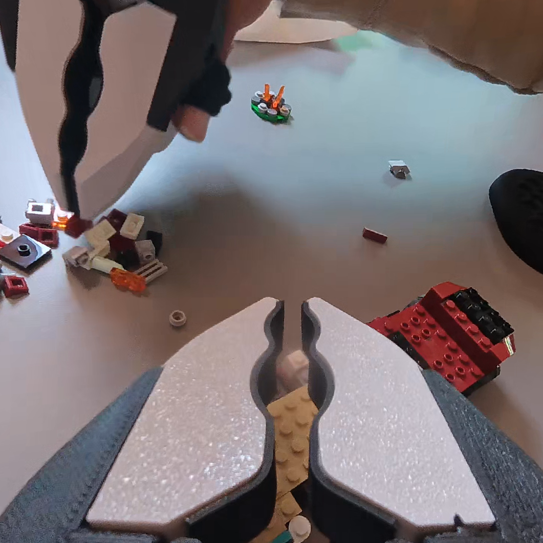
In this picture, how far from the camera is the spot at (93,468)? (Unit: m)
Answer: ~0.069 meters
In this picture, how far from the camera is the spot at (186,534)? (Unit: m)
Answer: ~0.059 meters
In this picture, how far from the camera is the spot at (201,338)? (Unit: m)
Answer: ~0.105 meters
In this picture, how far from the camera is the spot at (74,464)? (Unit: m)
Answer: ~0.070 meters
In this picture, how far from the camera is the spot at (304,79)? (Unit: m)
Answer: ~0.417 meters
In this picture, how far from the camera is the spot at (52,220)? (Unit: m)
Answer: ~0.223 meters
